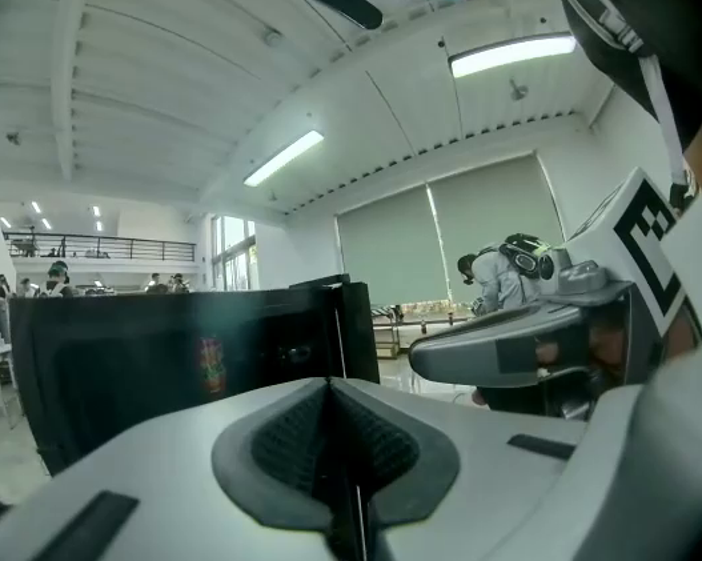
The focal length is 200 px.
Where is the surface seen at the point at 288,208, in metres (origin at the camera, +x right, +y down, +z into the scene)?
(-1.240, -1.461, 3.780)

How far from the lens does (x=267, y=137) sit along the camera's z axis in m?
1.91

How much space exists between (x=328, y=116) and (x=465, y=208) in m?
2.42

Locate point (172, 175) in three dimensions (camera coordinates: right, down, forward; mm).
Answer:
(-2335, -1429, 1881)

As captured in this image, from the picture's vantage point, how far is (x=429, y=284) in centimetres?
329.1

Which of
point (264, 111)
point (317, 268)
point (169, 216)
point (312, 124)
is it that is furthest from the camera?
point (317, 268)

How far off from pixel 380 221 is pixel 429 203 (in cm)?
88.6

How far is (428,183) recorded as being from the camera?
3.07 metres

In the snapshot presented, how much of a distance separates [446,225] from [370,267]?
145.6cm

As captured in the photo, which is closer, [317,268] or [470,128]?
[470,128]

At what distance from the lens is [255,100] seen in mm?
1430

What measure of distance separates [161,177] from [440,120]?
3.88 m

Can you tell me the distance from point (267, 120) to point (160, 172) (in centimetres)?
159.7

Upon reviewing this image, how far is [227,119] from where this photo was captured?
1.51m

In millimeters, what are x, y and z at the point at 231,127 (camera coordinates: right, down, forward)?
(-1256, -1686, 1630)

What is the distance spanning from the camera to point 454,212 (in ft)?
9.88

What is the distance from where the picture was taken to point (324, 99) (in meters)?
1.65

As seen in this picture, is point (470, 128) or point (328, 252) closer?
point (470, 128)

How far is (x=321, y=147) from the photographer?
2.40 metres

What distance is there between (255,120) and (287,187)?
144.0 cm

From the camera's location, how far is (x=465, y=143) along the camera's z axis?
105.13 inches

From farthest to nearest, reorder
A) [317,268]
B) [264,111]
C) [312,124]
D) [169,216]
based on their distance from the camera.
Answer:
[317,268] > [169,216] > [312,124] > [264,111]

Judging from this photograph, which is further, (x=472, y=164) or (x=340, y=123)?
(x=472, y=164)
